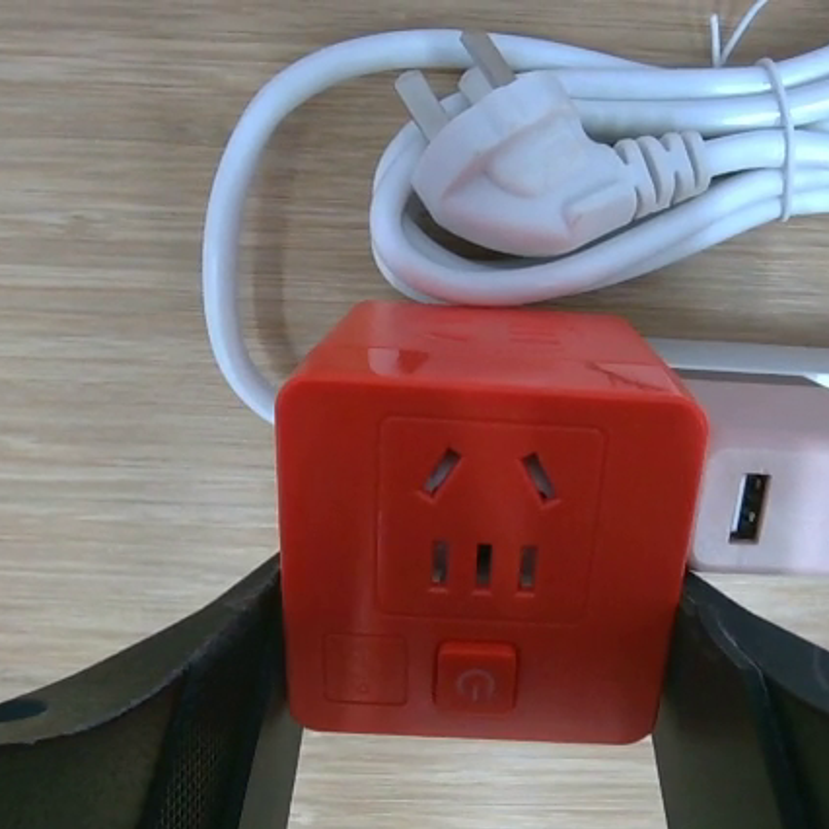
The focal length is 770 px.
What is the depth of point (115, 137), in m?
0.17
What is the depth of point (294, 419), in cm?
10.3
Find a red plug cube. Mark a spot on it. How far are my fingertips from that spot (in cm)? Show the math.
Where the fingertips would meet: pixel (477, 565), depth ≈ 14.9 cm
Red plug cube: pixel (489, 466), depth ≈ 10.5 cm
Forward = object depth − fingertip depth = 10.5 − 14.9 = -4.4 cm
Right of the fingertips ≈ 0.3 cm
Down from the fingertips ≈ -1.9 cm
Total distance = √(forward² + right² + down²) = √((-4.4)² + 0.3² + (-1.9)²) = 4.8 cm
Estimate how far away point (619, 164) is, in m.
0.15
